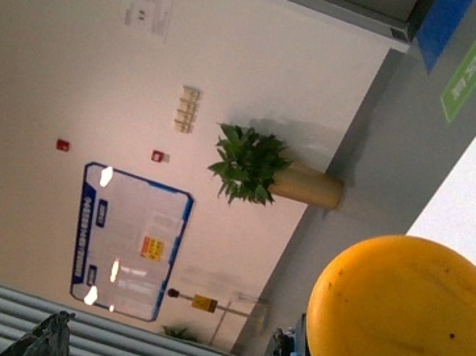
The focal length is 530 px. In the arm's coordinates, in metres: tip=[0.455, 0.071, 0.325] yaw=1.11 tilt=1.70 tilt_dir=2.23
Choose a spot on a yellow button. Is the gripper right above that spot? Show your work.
Yellow button: pixel (413, 338)
Going straight down, the gripper lands at: (302, 339)
Error right in the image ~ 0.009 m
Error up in the image ~ -0.011 m
Image right, in the arm's axes = (cos(yaw), sin(yaw)) = (cos(1.11), sin(1.11)) = (0.445, 0.896)
Image up, in the arm's axes = (-sin(yaw), cos(yaw)) = (-0.896, 0.445)
Move = error right * image right + error up * image up = 0.009 * (0.445, 0.896) + (-0.011) * (-0.896, 0.445) = (0.014, 0.003) m
Target = tip + move = (0.455, 0.071) + (0.014, 0.003) = (0.469, 0.074) m
Length of the move = sqrt(0.014**2 + 0.003**2) = 0.014 m
Lined up (within 0.02 m)? 0.014 < 0.02, so yes
